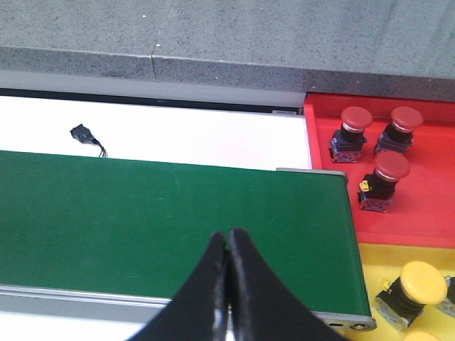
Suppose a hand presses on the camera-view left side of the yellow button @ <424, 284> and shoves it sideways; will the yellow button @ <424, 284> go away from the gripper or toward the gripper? away from the gripper
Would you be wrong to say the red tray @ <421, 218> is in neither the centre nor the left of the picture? no
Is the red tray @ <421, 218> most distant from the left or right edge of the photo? left
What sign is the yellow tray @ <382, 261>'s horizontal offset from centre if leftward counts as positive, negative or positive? negative
